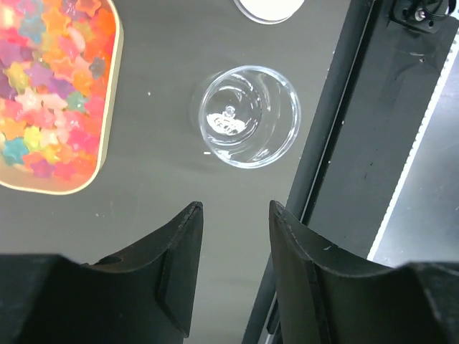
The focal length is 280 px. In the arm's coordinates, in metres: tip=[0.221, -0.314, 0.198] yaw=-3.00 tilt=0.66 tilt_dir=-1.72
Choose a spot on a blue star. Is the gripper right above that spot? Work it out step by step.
Blue star: at (15, 150)
Going straight down, the gripper lands at: (202, 151)
Gap right in the picture ≈ -0.181 m
Gap up in the picture ≈ 0.014 m
Picture right, in the arm's axes = (cos(yaw), sin(yaw)) = (cos(-3.00), sin(-3.00)) = (-0.990, -0.141)
Picture up, in the arm's axes = (-sin(yaw), cos(yaw)) = (0.141, -0.990)
Move = gap right · picture right + gap up · picture up = -0.181 · (-0.990, -0.141) + 0.014 · (0.141, -0.990) = (0.181, 0.012) m
New position = tip + move = (0.221, -0.314) + (0.181, 0.012) = (0.402, -0.302) m
Length of the move = √(0.181² + 0.012²) = 0.181 m
Lined up (within 0.02 m)? 0.181 ≥ 0.02, so no
